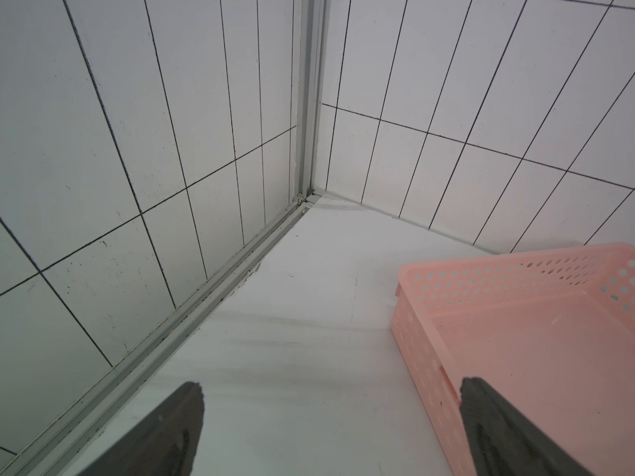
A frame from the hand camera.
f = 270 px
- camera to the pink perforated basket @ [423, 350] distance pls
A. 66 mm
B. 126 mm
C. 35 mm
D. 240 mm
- D.
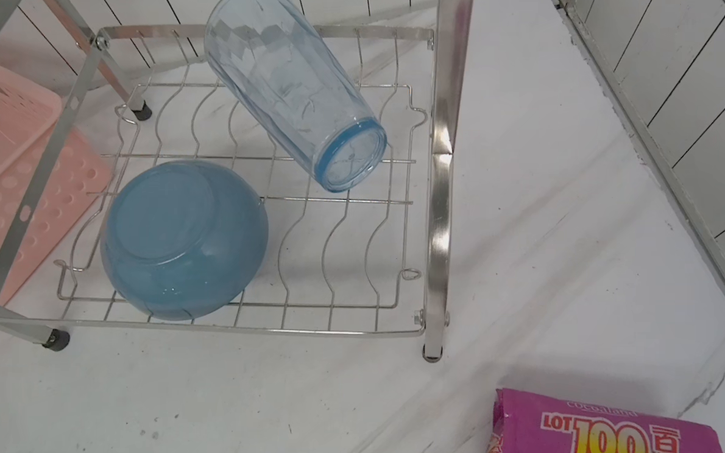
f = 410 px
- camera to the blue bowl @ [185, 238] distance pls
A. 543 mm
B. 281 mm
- B.
